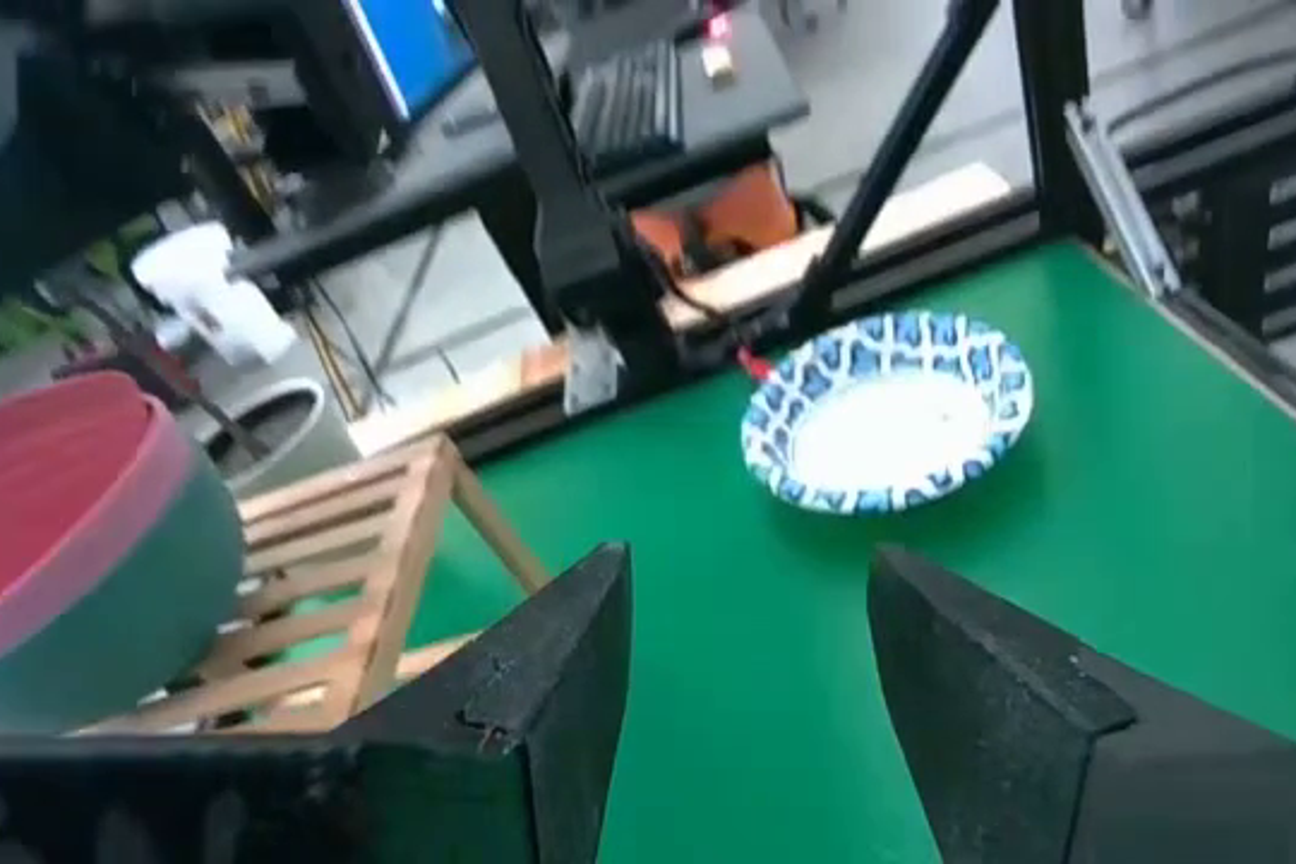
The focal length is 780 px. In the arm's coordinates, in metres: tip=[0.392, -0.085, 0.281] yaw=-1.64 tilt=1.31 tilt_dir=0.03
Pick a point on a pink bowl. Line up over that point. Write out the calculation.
Pink bowl: pixel (54, 471)
Spot straight below the gripper: below the picture
Offset right in the picture ≈ -0.313 m
Offset up in the picture ≈ 0.186 m
Picture right, in the arm's axes = (cos(yaw), sin(yaw)) = (cos(-1.64), sin(-1.64)) = (-0.069, -0.998)
Picture up, in the arm's axes = (-sin(yaw), cos(yaw)) = (0.998, -0.069)
Move = offset right × picture right + offset up × picture up = -0.313 × (-0.069, -0.998) + 0.186 × (0.998, -0.069) = (0.207, 0.300) m
New position = tip + move = (0.392, -0.085) + (0.207, 0.300) = (0.599, 0.215) m
Length of the move = √(0.207² + 0.300²) = 0.364 m
Lined up before moving (within 0.02 m)? 0.364 ≥ 0.02, so no
